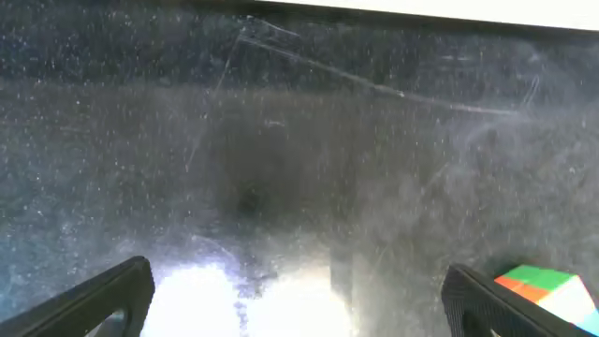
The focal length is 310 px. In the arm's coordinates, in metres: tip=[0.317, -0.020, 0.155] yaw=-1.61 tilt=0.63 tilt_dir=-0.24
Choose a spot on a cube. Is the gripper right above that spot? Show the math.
Cube: at (552, 283)
Where the gripper would land: (273, 232)
Error right in the picture ~ 0.206 m
Error up in the picture ~ -0.032 m
Picture right, in the arm's axes = (cos(yaw), sin(yaw)) = (cos(-1.61), sin(-1.61)) = (-0.039, -0.999)
Picture up, in the arm's axes = (-sin(yaw), cos(yaw)) = (0.999, -0.039)
Move = error right * picture right + error up * picture up = 0.206 * (-0.039, -0.999) + (-0.032) * (0.999, -0.039) = (-0.040, -0.205) m
Goal = tip + move = (0.317, -0.020) + (-0.040, -0.205) = (0.277, -0.225) m
Length of the move = sqrt((-0.040)**2 + (-0.205)**2) = 0.209 m
Lined up (within 0.02 m)? 0.209 >= 0.02, so no
